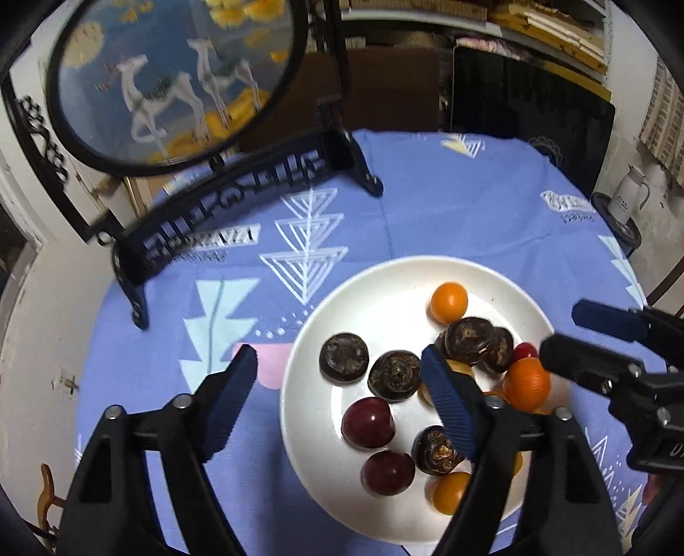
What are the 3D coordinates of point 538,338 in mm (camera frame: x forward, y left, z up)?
(194, -191, -55)

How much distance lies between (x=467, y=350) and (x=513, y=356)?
0.06m

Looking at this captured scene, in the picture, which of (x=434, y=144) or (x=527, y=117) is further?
(x=527, y=117)

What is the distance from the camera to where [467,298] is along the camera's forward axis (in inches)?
8.60

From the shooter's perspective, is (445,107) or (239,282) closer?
(239,282)

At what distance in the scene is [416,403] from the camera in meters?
0.19

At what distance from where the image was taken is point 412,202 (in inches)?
13.46

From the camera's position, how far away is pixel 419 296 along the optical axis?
9.65 inches

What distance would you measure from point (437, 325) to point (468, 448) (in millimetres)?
175

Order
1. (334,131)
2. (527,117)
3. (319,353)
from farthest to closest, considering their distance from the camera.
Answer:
(527,117), (334,131), (319,353)

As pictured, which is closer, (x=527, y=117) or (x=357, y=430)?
(x=357, y=430)

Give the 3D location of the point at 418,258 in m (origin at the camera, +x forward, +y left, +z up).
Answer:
(0.242, -0.077, 0.022)

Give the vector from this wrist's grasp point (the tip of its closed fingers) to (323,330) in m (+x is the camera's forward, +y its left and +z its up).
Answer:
(0.088, 0.012, -0.007)

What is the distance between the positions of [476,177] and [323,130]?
0.26m

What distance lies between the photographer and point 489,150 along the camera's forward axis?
412 millimetres

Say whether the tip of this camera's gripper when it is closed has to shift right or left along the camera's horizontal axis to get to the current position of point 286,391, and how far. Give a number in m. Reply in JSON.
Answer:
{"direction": "left", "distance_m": 0.039}

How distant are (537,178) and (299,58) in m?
0.43

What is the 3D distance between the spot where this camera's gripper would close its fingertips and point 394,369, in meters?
0.08

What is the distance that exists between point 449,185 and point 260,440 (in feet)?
1.33

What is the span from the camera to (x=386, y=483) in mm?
136

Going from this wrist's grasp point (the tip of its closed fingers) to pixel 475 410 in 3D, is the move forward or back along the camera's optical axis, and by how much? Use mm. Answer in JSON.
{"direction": "back", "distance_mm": 57}

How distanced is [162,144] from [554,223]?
1.733 feet

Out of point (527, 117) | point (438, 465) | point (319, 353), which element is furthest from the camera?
point (527, 117)

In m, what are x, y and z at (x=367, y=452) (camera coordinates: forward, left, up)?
(0.175, -0.023, -0.135)

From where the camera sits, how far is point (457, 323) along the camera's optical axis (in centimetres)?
19.0

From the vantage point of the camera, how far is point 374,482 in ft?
0.46

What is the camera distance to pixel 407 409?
7.60 inches
